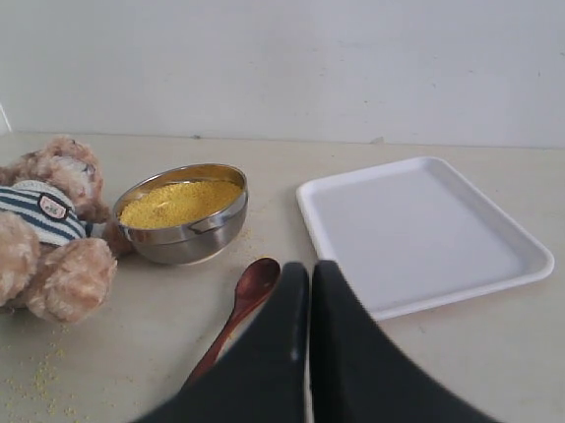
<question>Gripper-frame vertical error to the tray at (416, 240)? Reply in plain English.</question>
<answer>Shift 6.7 inches down.</answer>
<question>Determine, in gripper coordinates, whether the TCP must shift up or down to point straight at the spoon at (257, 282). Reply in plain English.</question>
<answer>You'd move down.</answer>
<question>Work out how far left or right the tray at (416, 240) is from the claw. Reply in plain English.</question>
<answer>I'd say 4.3 inches to the right.</answer>
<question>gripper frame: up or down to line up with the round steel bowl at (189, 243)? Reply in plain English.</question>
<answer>The gripper should go down.</answer>
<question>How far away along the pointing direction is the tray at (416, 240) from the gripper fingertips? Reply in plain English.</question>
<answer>13.1 inches more.</answer>
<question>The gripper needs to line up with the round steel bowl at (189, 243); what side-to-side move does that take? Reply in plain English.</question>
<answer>4.5 inches to the left, roughly.</answer>
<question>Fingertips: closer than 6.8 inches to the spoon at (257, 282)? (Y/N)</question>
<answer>N</answer>
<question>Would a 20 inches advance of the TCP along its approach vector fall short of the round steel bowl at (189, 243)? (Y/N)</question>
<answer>N</answer>
